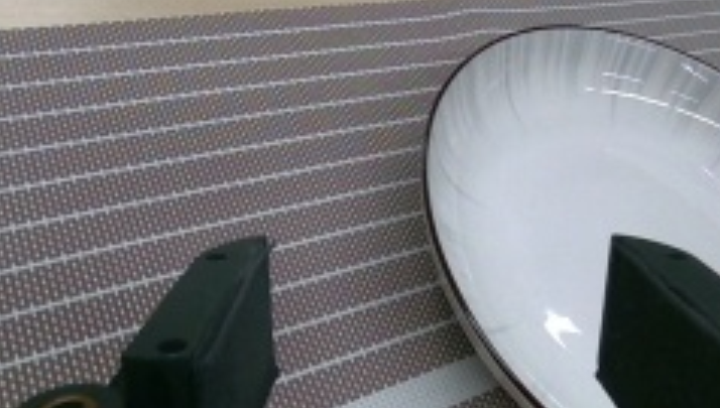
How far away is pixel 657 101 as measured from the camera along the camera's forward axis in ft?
0.856

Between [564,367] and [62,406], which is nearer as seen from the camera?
[62,406]

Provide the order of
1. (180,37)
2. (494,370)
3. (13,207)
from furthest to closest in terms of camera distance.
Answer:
(180,37)
(13,207)
(494,370)

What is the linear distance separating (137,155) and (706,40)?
0.290m

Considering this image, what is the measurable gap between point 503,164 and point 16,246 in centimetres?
15.4

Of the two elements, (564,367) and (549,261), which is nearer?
(564,367)

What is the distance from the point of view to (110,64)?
0.734ft

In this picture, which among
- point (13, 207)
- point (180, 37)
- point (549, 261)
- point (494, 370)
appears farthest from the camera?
point (180, 37)

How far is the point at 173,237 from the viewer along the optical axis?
19.2 cm

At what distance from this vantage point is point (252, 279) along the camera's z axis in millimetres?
92

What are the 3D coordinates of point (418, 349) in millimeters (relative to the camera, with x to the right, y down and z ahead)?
(17, 43, 190)

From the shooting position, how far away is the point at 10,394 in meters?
0.156

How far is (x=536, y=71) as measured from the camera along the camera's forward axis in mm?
244

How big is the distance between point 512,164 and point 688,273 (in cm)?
15.0

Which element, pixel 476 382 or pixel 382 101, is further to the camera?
pixel 382 101

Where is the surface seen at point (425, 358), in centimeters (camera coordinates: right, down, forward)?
(1.9, 4.5, 18.8)

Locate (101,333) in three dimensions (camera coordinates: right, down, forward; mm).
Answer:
(-66, 34, 170)

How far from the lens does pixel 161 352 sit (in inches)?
2.82

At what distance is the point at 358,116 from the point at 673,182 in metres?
0.126

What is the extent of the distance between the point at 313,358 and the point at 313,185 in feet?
0.197

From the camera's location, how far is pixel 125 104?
216 mm

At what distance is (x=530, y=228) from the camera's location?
0.727 feet

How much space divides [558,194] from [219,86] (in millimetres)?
125
